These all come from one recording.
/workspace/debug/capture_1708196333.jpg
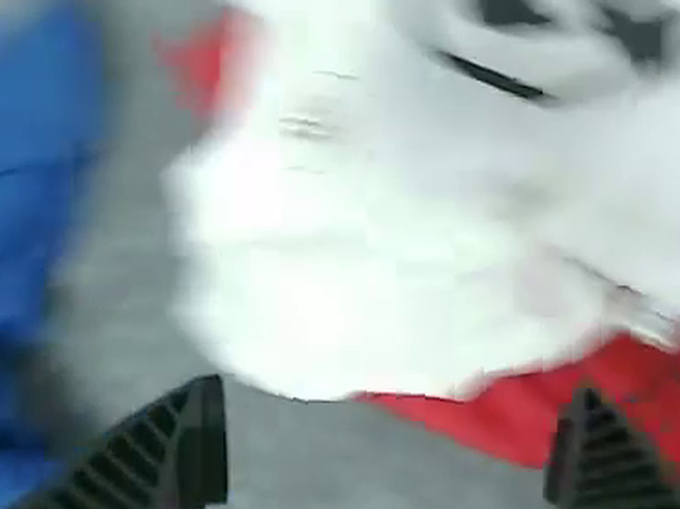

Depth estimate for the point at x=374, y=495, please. 28.5 cm.
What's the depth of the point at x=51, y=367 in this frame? 30.1 cm.
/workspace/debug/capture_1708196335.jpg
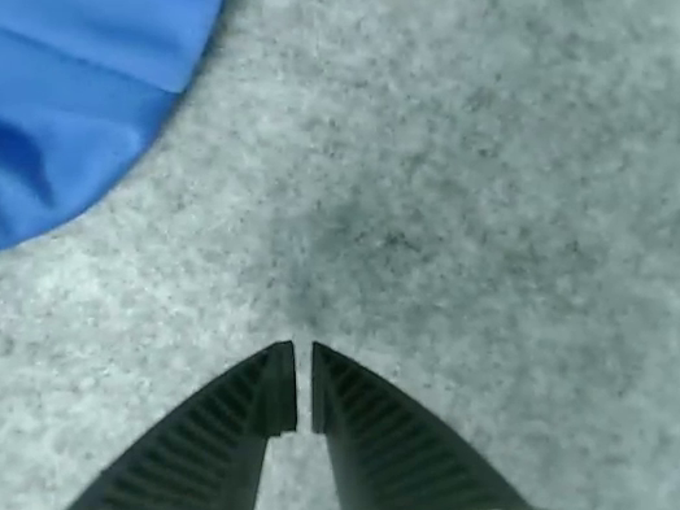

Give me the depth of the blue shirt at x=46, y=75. 9.7 cm.
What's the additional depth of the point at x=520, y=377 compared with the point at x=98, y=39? 4.6 cm.
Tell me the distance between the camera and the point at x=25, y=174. 11.1 cm.
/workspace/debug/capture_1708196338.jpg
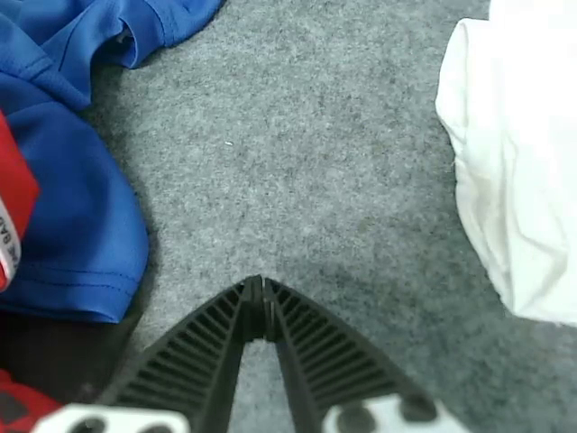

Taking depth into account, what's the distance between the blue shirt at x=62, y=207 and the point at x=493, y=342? 17.2 cm.
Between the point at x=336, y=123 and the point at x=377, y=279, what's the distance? 7.4 cm.
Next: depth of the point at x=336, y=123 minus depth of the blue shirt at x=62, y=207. 2.5 cm.
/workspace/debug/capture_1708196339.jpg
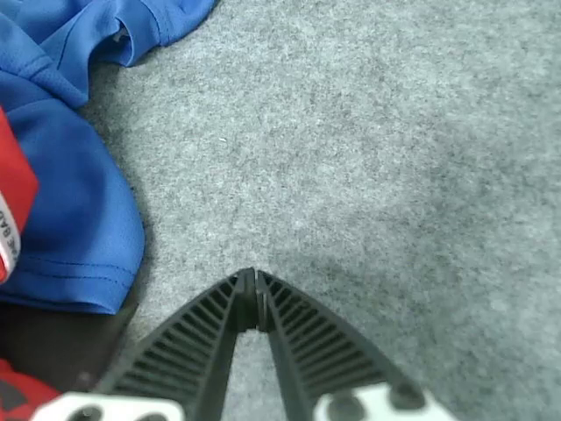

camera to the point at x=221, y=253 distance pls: 17.0 cm.
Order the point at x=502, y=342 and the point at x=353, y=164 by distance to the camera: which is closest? The point at x=502, y=342.
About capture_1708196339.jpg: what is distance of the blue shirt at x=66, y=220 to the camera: 16.3 cm.
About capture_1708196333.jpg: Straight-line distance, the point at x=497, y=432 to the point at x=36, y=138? 19.2 cm.
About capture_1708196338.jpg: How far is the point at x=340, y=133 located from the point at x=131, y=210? 9.7 cm.
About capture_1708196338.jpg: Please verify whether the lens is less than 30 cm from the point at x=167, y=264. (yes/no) Yes.
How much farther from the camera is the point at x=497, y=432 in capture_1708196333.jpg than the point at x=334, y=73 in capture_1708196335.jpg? 15.8 cm.
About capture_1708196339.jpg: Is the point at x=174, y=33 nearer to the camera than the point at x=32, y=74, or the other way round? The point at x=32, y=74.
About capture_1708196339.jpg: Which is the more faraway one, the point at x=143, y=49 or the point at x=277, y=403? The point at x=143, y=49.
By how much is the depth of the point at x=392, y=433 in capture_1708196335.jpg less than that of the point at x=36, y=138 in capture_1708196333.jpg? 19.4 cm.
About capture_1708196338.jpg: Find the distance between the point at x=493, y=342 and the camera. 14.8 cm.
